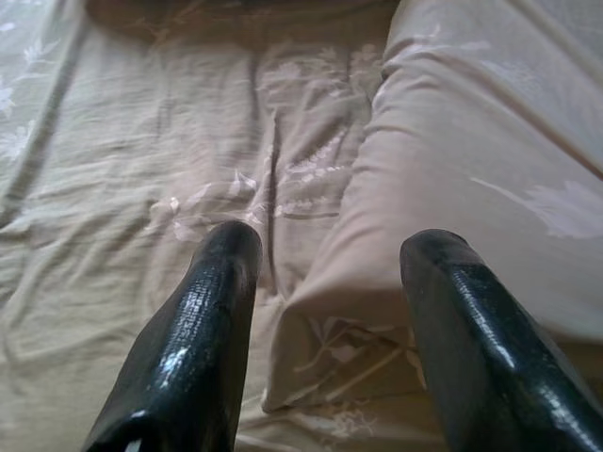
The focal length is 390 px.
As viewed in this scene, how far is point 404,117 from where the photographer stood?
363 millimetres

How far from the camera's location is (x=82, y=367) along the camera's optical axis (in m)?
0.353

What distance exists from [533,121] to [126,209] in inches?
16.71

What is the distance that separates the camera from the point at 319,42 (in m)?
0.568

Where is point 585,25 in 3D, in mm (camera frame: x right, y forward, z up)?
(301, 398, 212)

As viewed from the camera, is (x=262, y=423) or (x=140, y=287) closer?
(x=262, y=423)

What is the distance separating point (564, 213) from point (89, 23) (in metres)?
0.700

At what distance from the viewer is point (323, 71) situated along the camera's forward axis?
54.0 cm

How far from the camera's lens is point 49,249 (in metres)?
0.410

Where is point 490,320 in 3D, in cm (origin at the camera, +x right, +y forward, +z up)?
(3.1, 6.2, -1.6)

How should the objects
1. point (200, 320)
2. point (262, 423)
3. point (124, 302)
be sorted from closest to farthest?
point (200, 320)
point (262, 423)
point (124, 302)

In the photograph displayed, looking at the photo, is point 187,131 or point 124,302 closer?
point 124,302

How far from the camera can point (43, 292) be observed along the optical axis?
1.271ft

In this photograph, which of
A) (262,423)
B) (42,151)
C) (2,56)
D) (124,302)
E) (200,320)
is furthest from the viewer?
(2,56)

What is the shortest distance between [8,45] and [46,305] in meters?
0.450

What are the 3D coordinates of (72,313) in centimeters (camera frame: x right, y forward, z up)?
(-23.0, 37.7, -8.7)

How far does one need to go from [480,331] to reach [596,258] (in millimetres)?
269

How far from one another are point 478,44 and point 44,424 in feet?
1.830

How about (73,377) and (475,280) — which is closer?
(475,280)

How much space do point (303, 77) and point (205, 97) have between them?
0.457ft

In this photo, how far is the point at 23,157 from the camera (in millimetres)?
472

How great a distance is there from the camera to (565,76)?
365 millimetres

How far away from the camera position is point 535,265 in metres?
0.268
